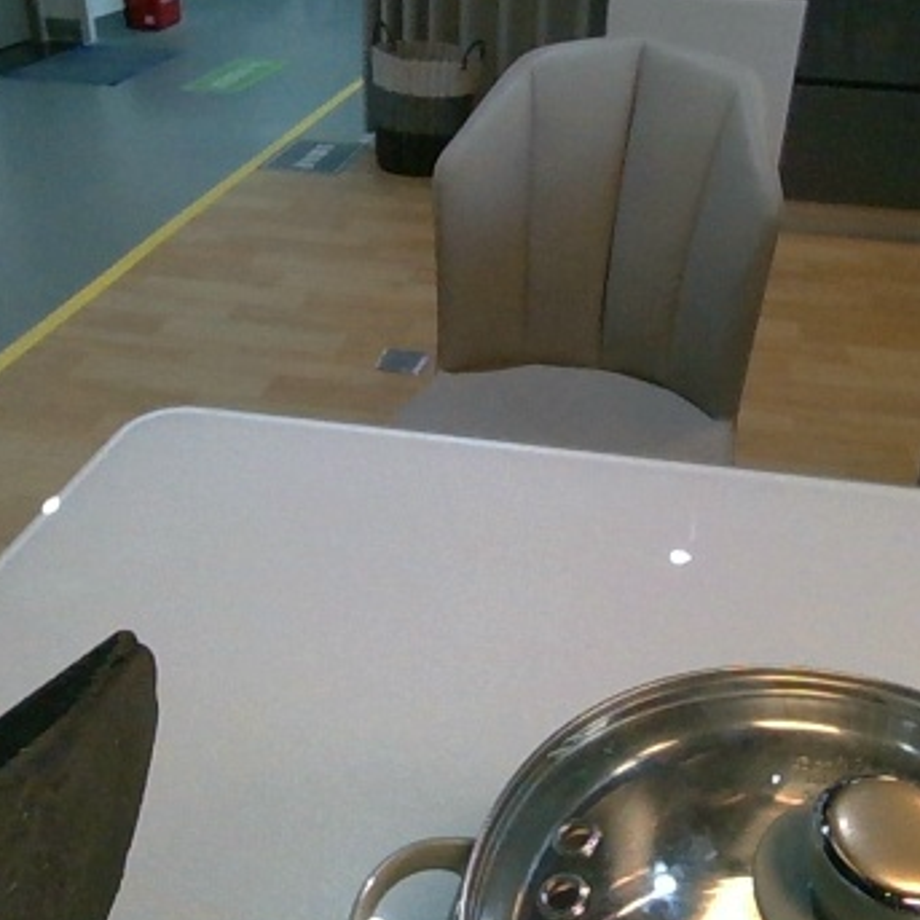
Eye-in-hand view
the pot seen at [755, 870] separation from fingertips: 0.237 m
